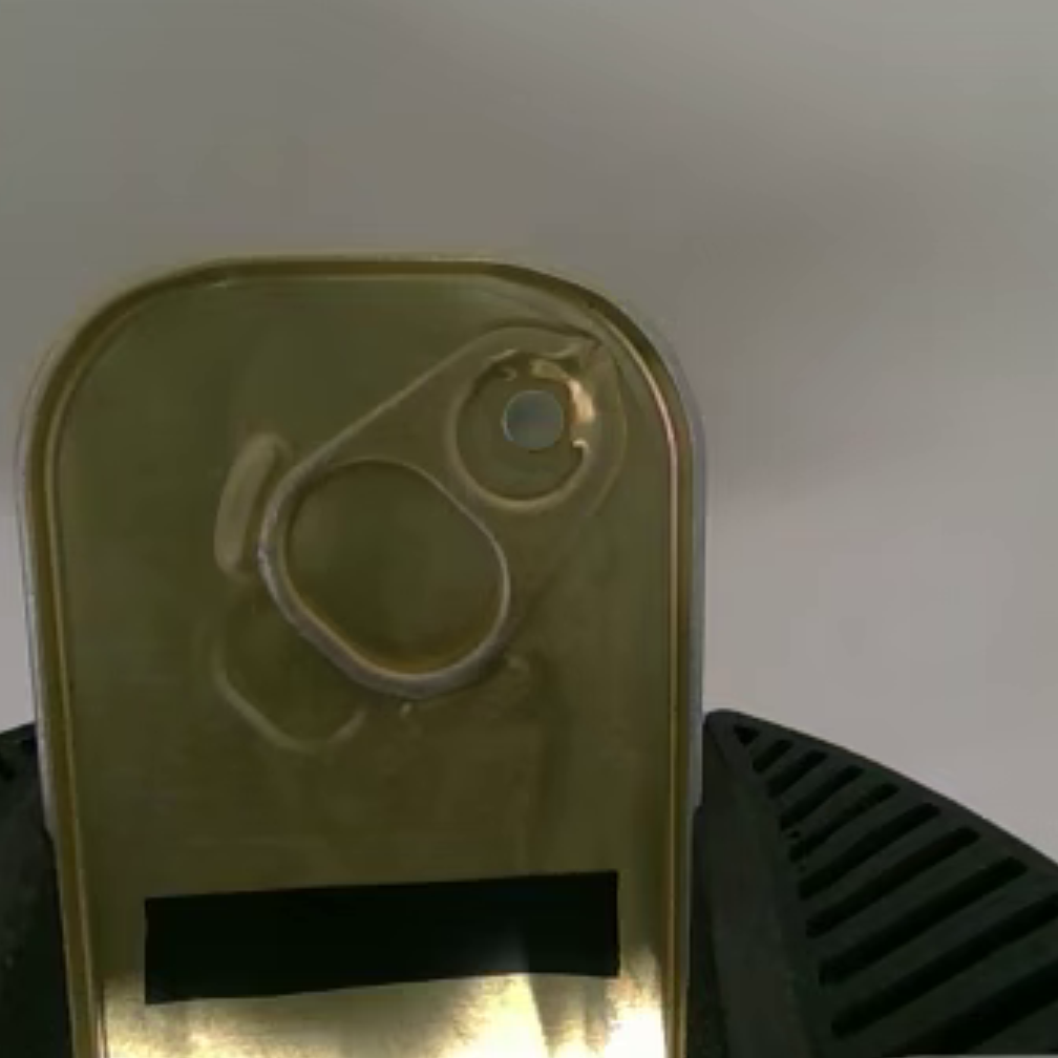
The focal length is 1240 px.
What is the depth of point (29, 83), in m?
0.187
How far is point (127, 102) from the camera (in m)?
0.188
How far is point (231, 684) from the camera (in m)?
0.102
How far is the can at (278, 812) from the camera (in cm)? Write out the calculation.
True size ~ 5.3 cm
Edges: (48, 812), (691, 812)
Size in pixels = 691 - 48 = 643 px
Depth = focal length * true size / size in pixels = 1240 * 5.3 / 643 = 10.2 cm
